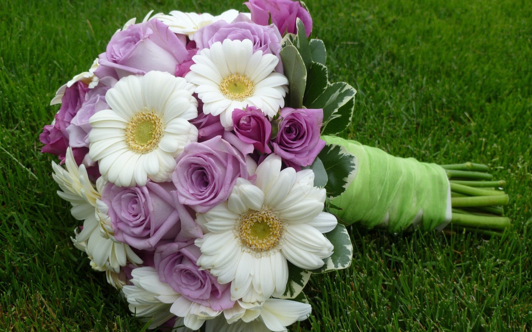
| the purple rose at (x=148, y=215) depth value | 0.439 m |
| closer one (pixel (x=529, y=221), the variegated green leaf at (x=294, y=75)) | The variegated green leaf at (x=294, y=75) |
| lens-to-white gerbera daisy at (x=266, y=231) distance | 0.451 m |
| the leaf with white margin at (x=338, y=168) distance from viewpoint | 0.482 m |
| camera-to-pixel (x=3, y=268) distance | 0.543 m |
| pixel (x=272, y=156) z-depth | 0.446 m |
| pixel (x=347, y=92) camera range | 0.480 m |
